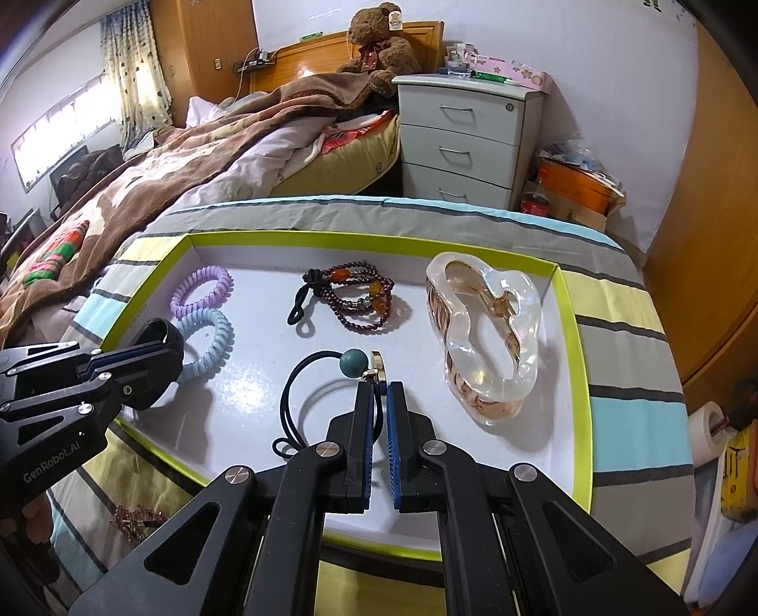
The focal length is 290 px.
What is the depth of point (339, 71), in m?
0.822
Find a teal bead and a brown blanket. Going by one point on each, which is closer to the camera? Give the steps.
Teal bead: pixel (354, 362), depth ≈ 12.7 cm
Brown blanket: pixel (214, 146), depth ≈ 76.9 cm
Compare the depths: 12.7 < 76.9
Closer to the camera: teal bead
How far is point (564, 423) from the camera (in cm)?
10.8
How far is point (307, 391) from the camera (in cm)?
14.4
